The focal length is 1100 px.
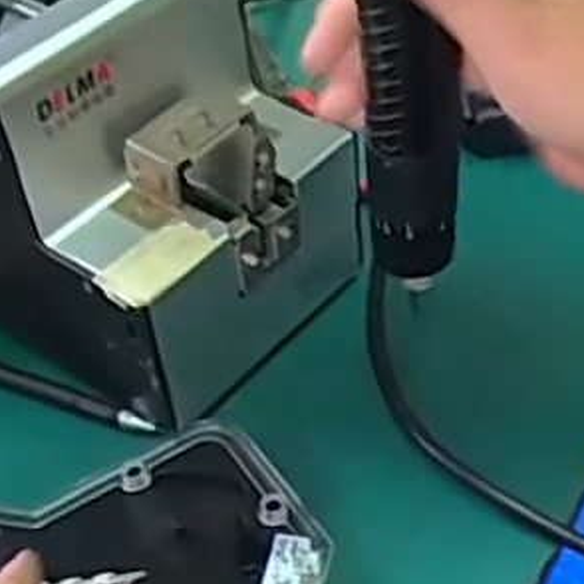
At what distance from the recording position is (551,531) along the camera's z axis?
1.324ft

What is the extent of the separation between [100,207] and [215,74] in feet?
0.26

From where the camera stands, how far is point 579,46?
1.163 feet

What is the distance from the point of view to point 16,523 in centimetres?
42.2

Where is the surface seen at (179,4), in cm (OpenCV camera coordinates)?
(-4.3, -10.9, 43.7)

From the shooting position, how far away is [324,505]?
409 mm

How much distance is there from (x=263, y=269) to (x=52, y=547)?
13.5cm

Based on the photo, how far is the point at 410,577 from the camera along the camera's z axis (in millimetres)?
388

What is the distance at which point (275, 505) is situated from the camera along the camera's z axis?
40.8cm

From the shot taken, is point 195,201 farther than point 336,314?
No

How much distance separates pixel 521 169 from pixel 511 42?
208mm

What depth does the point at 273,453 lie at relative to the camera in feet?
1.42

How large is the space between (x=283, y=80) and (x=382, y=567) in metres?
0.31

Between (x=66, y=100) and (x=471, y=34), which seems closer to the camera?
(x=471, y=34)

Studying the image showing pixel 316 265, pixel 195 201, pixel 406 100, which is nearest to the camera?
pixel 406 100

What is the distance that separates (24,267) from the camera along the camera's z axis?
52.2 cm

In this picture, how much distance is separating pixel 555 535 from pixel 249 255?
0.16m

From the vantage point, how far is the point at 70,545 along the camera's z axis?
0.41 m

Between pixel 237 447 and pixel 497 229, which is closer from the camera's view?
pixel 237 447

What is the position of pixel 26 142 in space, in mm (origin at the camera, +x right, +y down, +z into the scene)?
(-94, -53, 402)

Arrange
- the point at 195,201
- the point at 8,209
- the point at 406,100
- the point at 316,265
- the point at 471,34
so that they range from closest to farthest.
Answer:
the point at 471,34 → the point at 406,100 → the point at 195,201 → the point at 316,265 → the point at 8,209

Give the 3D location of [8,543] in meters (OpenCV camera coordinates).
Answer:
(-0.107, 0.095, 0.414)
